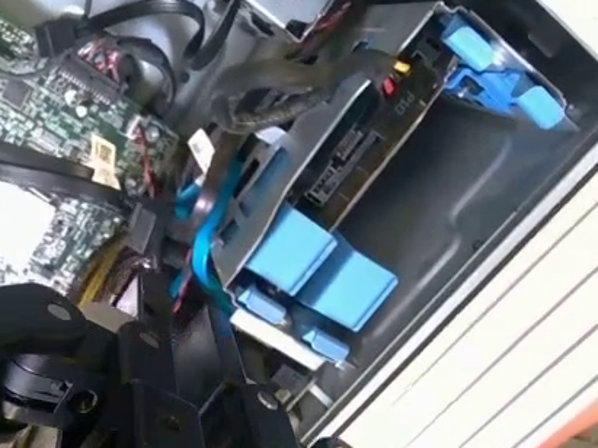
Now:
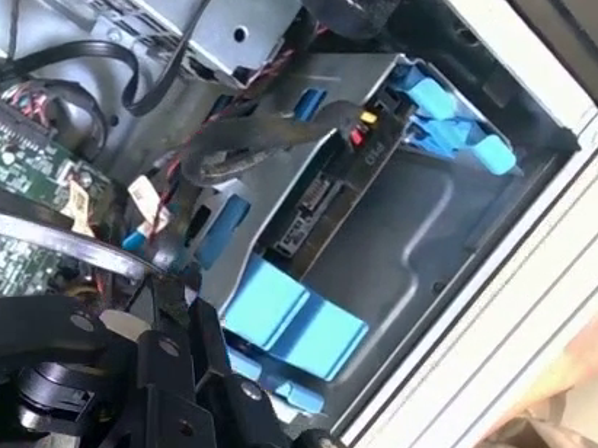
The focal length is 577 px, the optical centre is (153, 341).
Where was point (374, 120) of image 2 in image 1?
[407, 69]
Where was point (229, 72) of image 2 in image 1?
[282, 25]
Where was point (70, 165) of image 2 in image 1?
[138, 119]
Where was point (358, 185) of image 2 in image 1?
[391, 136]
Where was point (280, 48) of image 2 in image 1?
[334, 1]
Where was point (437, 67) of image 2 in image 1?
[479, 15]
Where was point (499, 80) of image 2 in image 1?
[546, 28]
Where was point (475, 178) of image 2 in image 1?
[531, 134]
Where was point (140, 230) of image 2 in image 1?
[197, 181]
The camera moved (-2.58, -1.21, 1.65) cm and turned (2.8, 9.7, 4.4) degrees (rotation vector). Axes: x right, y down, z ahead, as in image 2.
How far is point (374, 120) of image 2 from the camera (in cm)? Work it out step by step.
In image 1: (407, 69)
Lens distortion: small
With the camera's turn undone = (407, 69) rotated by (-2.8, -9.7, -4.4) degrees = (275, 102)
Shift in x = 275 − 374 = -99 px
Pixels from centre = 275 − 153 = 122 px
Depth = (focal length × move right − pixels from centre × move ahead) / shift = (577 × (-2.58) − 122 × 1.65) / (-99) = (-1488.66 − 201.3) / (-99) = -1689.96 / (-99) = 17.1 cm
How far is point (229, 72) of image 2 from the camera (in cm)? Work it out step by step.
In image 1: (282, 25)
Lens distortion: small
With the camera's turn undone = (282, 25) rotated by (-2.8, -9.7, -4.4) degrees = (158, 62)
Shift in x = 158 − 229 = -71 px
Pixels from centre = 158 − 153 = 5 px
Depth = (focal length × move right − pixels from centre × move ahead) / shift = (577 × (-2.58) − 5 × 1.65) / (-71) = (-1488.66 − 8.25) / (-71) = -1496.91 / (-71) = 21.1 cm
